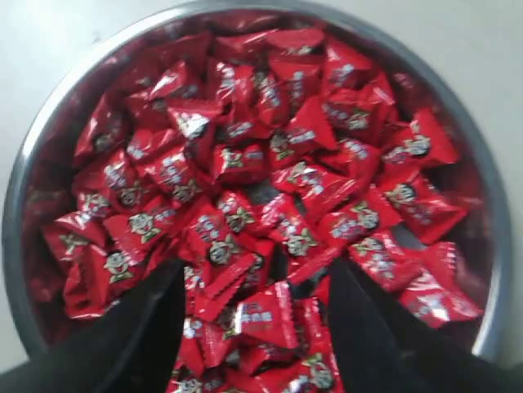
> Which side would I find the steel bowl seen at (38, 198) on relative to my fingers, left or right?
Left
> would 5 centimeters of forward travel leave the gripper short of the steel bowl seen at (38, 198)
Yes
> If the end effector travels 6 centimeters straight along where it's pointed, does it stop short of the red candy seen at (429, 214)?
Yes
